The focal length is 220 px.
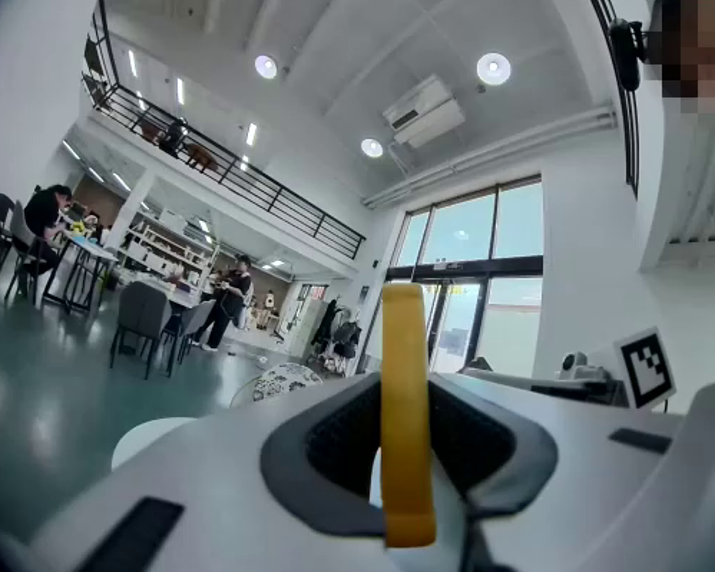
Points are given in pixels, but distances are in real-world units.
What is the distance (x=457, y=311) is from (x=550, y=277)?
5.154ft

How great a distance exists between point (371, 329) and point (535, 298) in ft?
10.513

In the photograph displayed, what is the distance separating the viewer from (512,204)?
9.927 ft

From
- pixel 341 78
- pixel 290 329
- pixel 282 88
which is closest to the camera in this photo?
pixel 341 78

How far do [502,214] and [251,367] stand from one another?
4.792 metres

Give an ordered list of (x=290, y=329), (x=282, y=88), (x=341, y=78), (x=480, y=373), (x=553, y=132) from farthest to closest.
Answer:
(x=290, y=329) → (x=282, y=88) → (x=341, y=78) → (x=553, y=132) → (x=480, y=373)

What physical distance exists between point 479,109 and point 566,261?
328.2 centimetres

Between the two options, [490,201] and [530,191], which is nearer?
[530,191]

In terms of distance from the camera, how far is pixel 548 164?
2320 millimetres

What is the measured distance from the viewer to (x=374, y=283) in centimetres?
476.4

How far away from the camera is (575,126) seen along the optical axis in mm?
1777

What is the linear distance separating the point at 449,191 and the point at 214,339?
5.005m

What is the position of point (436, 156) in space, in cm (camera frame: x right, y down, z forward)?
(175.0, -300.9, 427.7)

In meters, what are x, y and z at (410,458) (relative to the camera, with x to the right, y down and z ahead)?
(0.021, 0.081, 0.085)

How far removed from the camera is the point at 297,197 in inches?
190.75

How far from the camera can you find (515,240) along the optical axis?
2.822m

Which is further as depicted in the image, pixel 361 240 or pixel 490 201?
pixel 361 240

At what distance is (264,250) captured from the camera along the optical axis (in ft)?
18.413

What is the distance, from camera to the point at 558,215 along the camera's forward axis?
82.06 inches

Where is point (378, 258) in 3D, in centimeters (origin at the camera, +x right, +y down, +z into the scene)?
(48.9, -63.1, 496.5)

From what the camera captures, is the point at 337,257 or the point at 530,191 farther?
the point at 337,257

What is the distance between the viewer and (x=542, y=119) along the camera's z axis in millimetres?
2343

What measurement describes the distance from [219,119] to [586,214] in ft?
23.029
